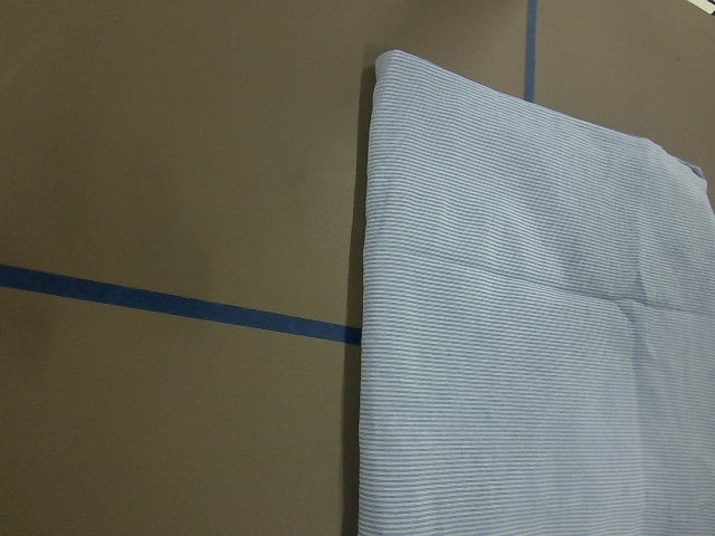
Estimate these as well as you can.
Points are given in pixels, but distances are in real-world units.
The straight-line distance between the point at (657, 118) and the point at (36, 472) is 53.0 centimeters.
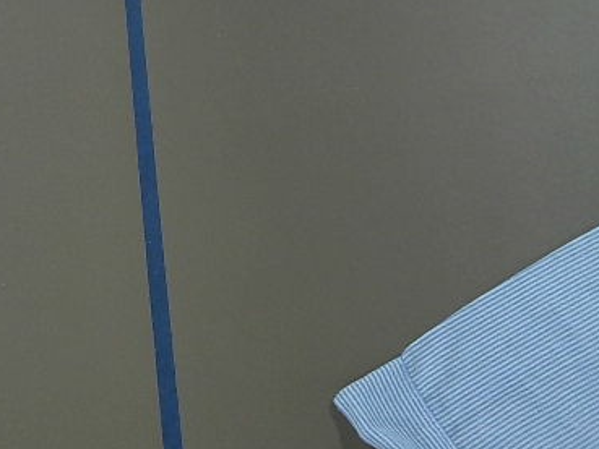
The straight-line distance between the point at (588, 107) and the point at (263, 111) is 19.5 centimeters.
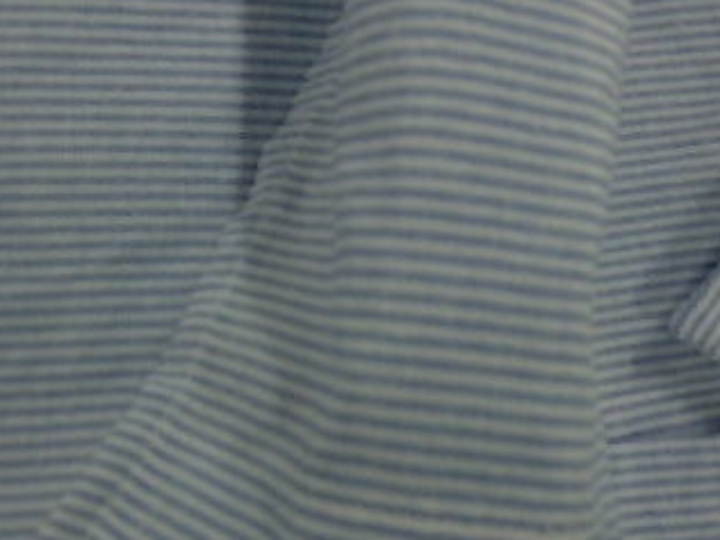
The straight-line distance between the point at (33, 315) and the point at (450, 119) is 7.3 centimeters.
